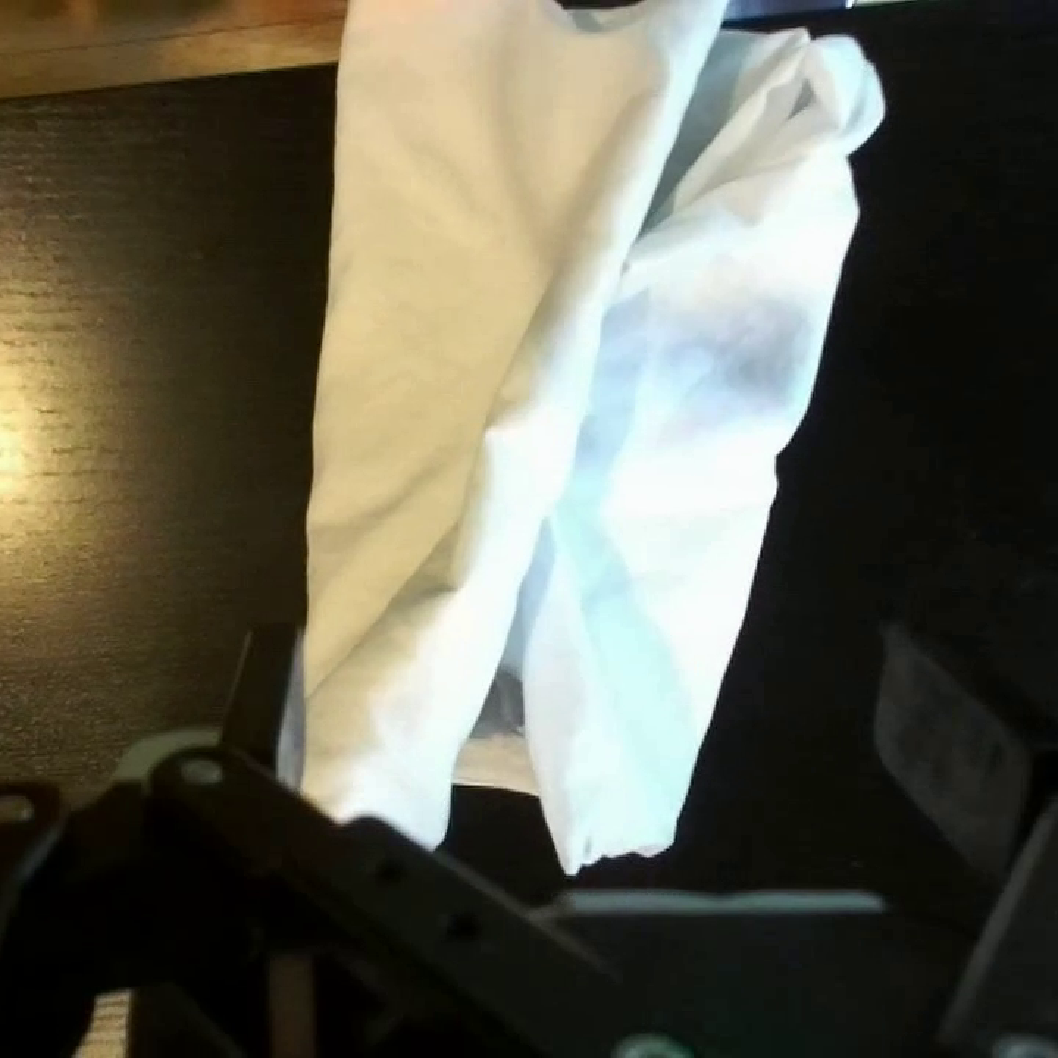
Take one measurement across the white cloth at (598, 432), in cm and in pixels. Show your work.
True size: about 15.0 cm
Edge pixels: (316, 412), (782, 445)
Size in pixels = sqrt((782 - 316)^2 + (445 - 412)^2) = 467 px
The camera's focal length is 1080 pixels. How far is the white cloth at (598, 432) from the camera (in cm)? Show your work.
Depth = focal length * true size / size in pixels = 1080 * 15.0 / 467 = 34.7 cm
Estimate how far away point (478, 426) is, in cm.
34.9
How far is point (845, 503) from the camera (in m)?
0.370
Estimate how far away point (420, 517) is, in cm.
35.8
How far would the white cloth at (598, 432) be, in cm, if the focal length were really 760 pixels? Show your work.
Depth = focal length * true size / size in pixels = 760 * 15.0 / 467 = 24.4 cm
